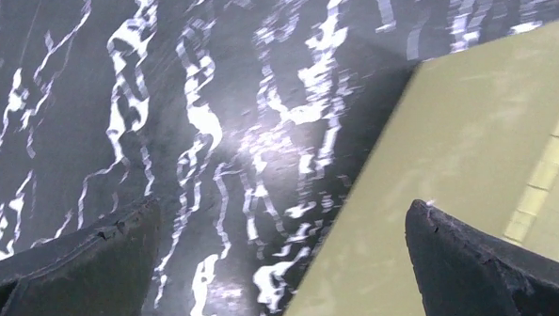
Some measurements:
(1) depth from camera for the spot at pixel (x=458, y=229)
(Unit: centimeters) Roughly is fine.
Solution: Approximately 11 centimeters
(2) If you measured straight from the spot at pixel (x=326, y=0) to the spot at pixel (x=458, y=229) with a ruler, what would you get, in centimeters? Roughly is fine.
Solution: Approximately 26 centimeters
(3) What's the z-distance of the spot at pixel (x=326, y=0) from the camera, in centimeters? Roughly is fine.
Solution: Approximately 32 centimeters
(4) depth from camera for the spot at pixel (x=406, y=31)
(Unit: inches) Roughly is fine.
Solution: Approximately 13 inches
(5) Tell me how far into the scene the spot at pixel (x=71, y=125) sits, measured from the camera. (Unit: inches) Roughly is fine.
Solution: Approximately 11 inches
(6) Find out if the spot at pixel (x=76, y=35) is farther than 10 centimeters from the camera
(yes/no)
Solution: Yes
